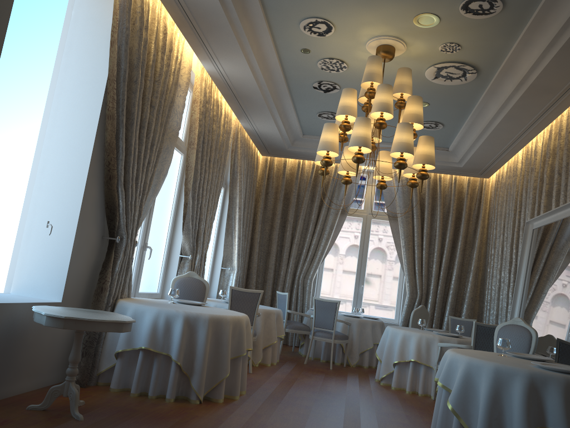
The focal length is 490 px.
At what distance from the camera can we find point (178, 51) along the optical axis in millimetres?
6260

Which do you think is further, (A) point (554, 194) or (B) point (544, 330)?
(A) point (554, 194)

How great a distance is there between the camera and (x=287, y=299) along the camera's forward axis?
29.4ft

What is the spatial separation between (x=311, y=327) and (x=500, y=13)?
19.6ft

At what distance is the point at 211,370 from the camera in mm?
4874

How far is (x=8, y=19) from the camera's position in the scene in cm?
354

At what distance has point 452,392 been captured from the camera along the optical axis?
4211 mm

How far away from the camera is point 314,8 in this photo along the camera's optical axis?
5.56m

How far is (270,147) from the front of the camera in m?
10.5

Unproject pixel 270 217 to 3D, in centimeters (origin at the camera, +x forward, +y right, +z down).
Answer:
(1121, -32, 8)

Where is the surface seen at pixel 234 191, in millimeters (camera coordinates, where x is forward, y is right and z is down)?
(9587, -989, -438)

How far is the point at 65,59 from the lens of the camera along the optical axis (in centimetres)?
501

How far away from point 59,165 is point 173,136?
5.97 ft

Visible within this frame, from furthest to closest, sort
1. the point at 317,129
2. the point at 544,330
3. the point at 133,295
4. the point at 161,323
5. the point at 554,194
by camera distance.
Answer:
the point at 317,129
the point at 554,194
the point at 133,295
the point at 544,330
the point at 161,323

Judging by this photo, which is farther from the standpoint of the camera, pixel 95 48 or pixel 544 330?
pixel 544 330

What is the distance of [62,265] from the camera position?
4648mm

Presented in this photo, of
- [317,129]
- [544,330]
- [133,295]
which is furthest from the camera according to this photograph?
[317,129]

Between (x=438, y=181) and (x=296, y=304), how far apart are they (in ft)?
13.2

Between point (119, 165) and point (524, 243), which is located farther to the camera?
point (524, 243)

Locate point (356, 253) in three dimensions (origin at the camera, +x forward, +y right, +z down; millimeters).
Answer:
(17420, 2524, 1385)

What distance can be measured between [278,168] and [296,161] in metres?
0.47

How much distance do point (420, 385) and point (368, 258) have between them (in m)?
10.6

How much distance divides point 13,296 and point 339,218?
7463 mm
